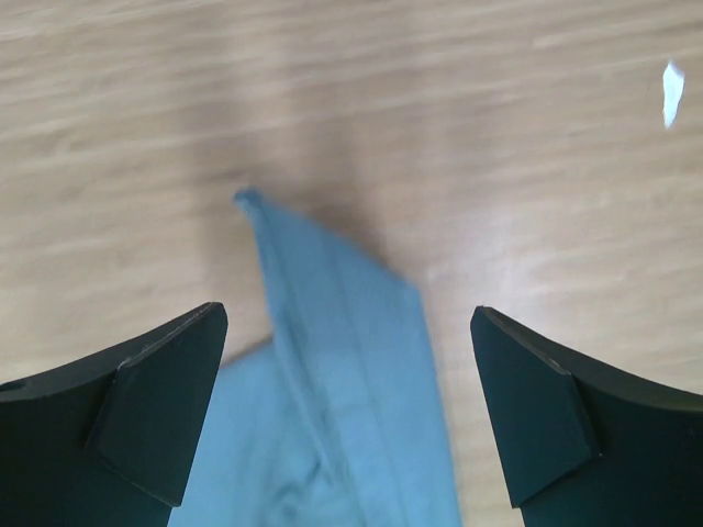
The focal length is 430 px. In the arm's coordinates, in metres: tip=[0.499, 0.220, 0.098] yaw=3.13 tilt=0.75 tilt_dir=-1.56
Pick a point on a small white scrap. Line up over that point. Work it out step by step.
Small white scrap: at (674, 77)
Spot straight below the gripper: (350, 280)
Offset right in the image ≈ 0.160 m
Offset up in the image ≈ 0.103 m
Image right, in the arm's axes = (cos(yaw), sin(yaw)) = (cos(3.13), sin(3.13)) = (-1.000, 0.012)
Image up, in the arm's axes = (-sin(yaw), cos(yaw)) = (-0.012, -1.000)
Move = offset right × image right + offset up × image up = 0.160 × (-1.000, 0.012) + 0.103 × (-0.012, -1.000) = (-0.161, -0.101) m
Goal = tip + move = (0.499, 0.220) + (-0.161, -0.101) = (0.338, 0.119) m
Length of the move = √((-0.161)² + (-0.101)²) = 0.190 m
Lined up to begin with (within 0.02 m)? 0.190 ≥ 0.02, so no
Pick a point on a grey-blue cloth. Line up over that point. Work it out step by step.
Grey-blue cloth: at (325, 428)
Spot straight below the gripper: (350, 280)
Offset right in the image ≈ -0.013 m
Offset up in the image ≈ -0.085 m
Image right, in the arm's axes = (cos(yaw), sin(yaw)) = (cos(3.13), sin(3.13)) = (-1.000, 0.012)
Image up, in the arm's axes = (-sin(yaw), cos(yaw)) = (-0.012, -1.000)
Move = offset right × image right + offset up × image up = -0.013 × (-1.000, 0.012) + (-0.085) × (-0.012, -1.000) = (0.014, 0.085) m
Goal = tip + move = (0.499, 0.220) + (0.014, 0.085) = (0.513, 0.305) m
Length of the move = √(0.014² + 0.085²) = 0.086 m
Lined up to begin with (within 0.02 m)? 0.086 ≥ 0.02, so no
